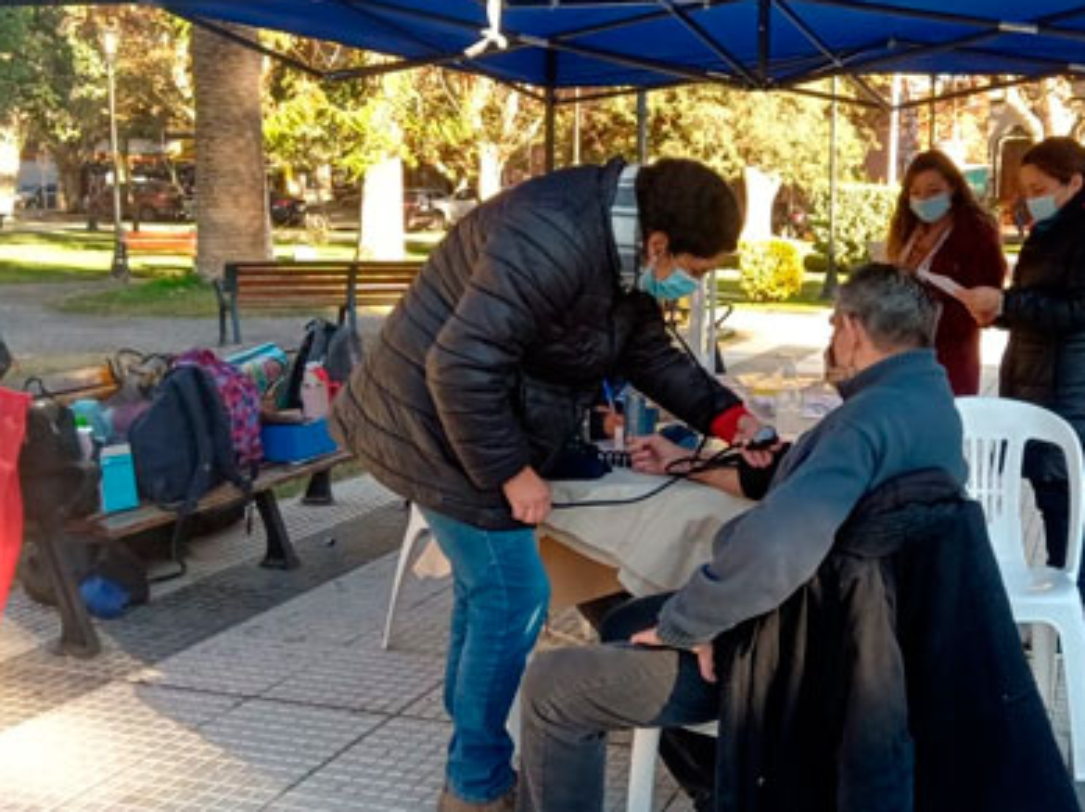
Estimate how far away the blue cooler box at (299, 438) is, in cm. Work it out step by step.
Opposite edges: (262, 447), (335, 441)
True size ~ 29.2 cm
Size in pixels = sqrt((335 - 262)**2 + (447 - 441)**2) = 73 px
Focal length ~ 1290 px
Distance from the camera = focal length * true size / size in pixels = 1290 * 29.2 / 73 = 516.0 cm
